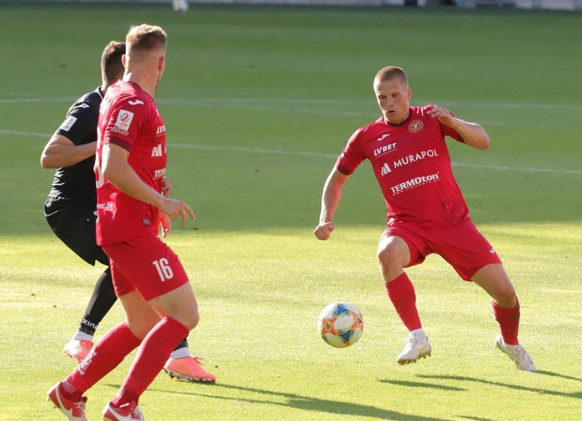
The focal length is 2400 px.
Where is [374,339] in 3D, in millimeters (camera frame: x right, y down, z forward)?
(525, 817, 15171)

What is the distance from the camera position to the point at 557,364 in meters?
14.1

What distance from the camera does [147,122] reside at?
35.4 ft

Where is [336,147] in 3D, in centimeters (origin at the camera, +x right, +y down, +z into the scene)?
(68, -94, 3587)

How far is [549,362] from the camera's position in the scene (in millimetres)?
14146

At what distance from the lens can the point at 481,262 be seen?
14.1 m

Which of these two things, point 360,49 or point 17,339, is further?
point 360,49

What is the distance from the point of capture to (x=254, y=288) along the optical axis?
711 inches

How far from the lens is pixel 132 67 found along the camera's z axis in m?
11.0

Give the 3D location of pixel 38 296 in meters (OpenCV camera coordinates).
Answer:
(-1.81, 0.61, 17.19)

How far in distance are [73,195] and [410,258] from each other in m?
2.04

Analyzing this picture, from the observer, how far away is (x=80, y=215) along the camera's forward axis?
14064 millimetres

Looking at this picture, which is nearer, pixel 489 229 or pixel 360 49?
pixel 489 229

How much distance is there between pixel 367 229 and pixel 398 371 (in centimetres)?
986

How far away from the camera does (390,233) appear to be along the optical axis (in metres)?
14.4

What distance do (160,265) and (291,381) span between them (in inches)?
96.9

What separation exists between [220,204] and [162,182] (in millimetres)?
14048

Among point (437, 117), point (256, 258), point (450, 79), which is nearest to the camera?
point (437, 117)

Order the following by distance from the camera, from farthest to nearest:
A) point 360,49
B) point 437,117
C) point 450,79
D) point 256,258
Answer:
point 360,49
point 450,79
point 256,258
point 437,117

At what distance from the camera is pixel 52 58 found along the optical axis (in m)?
63.2

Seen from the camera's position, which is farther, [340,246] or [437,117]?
[340,246]

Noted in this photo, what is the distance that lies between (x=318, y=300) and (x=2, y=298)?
2.27 m

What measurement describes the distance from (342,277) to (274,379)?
5.90 meters
